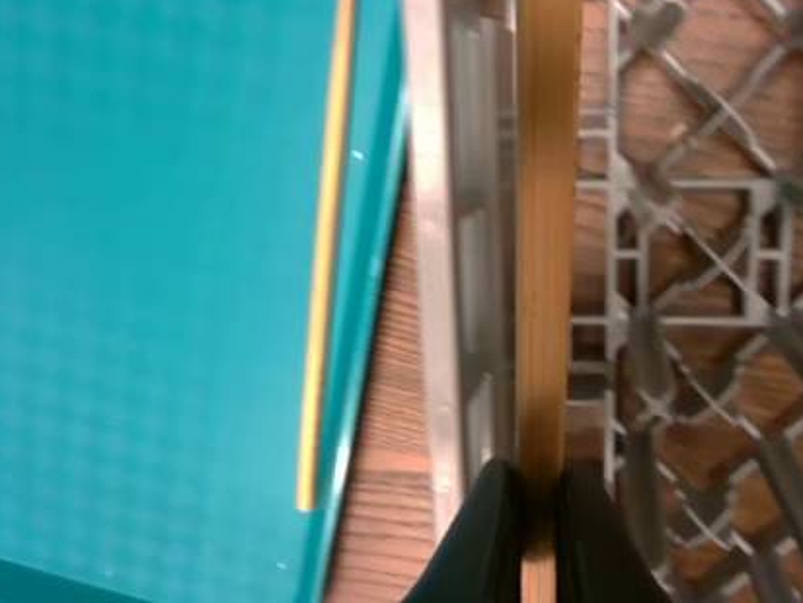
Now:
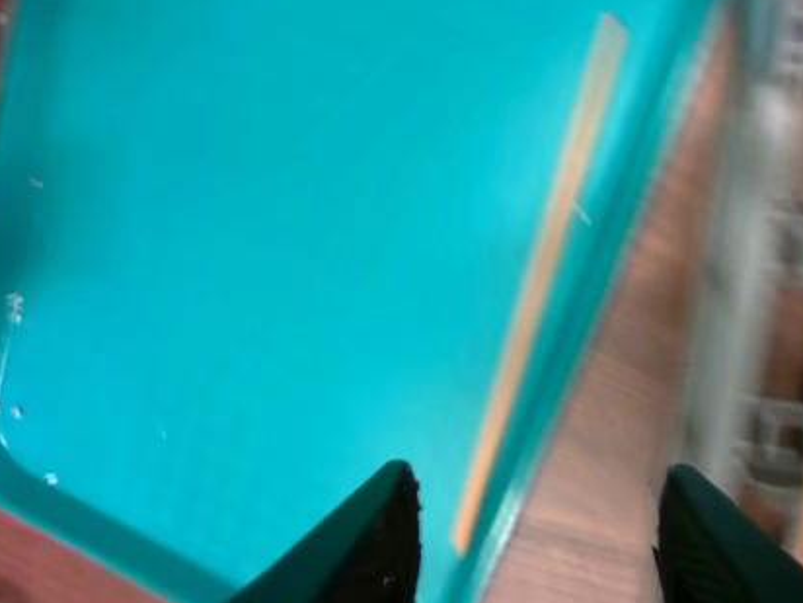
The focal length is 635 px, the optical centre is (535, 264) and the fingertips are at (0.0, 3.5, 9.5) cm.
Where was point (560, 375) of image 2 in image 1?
[358, 321]
